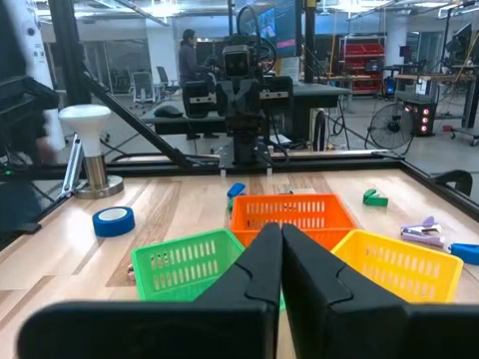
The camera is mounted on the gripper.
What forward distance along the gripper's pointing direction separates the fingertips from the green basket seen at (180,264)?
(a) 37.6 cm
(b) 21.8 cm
(b)
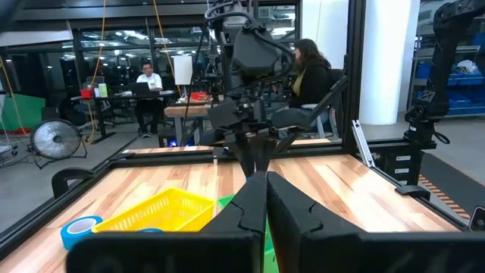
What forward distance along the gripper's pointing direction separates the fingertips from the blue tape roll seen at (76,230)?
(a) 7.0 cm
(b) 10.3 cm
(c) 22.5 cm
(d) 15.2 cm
(c)
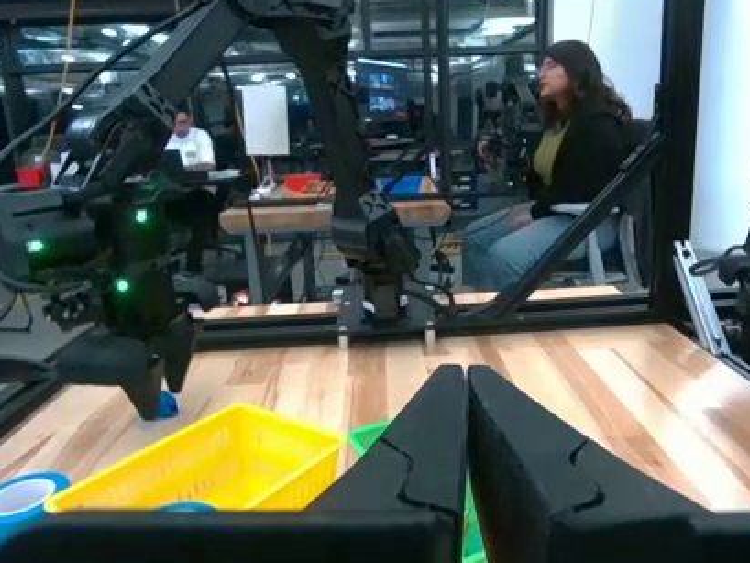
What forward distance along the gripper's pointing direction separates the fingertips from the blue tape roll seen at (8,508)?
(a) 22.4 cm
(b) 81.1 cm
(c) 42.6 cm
(a)
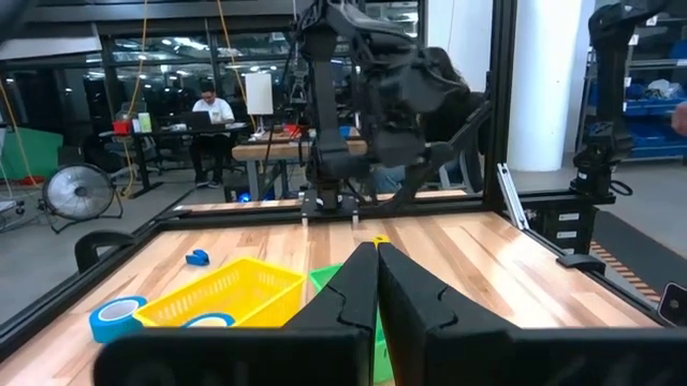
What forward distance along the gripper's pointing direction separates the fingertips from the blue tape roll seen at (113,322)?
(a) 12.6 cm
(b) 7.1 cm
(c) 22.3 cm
(c)
